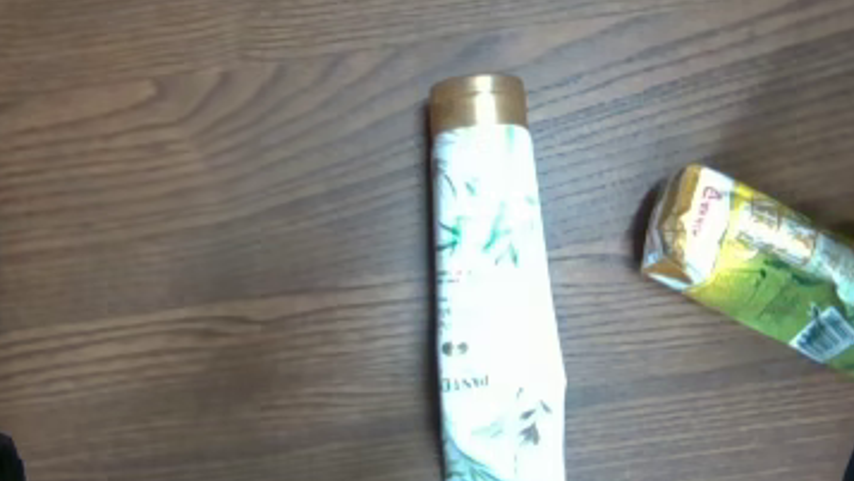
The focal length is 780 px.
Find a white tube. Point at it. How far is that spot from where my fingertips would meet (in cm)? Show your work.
Where the fingertips would meet: pixel (409, 479), depth ≈ 9.5 cm
White tube: pixel (496, 324), depth ≈ 35.6 cm
Forward = object depth − fingertip depth = 35.6 − 9.5 = 26.1 cm
Right of the fingertips ≈ 3.7 cm
Down from the fingertips ≈ 2.1 cm
Distance = √(forward² + right² + down²) = √(26.1² + 3.7² + 2.1²) = 26.4 cm
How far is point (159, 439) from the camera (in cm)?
38.8
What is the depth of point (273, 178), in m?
0.406
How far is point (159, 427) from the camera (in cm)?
38.8
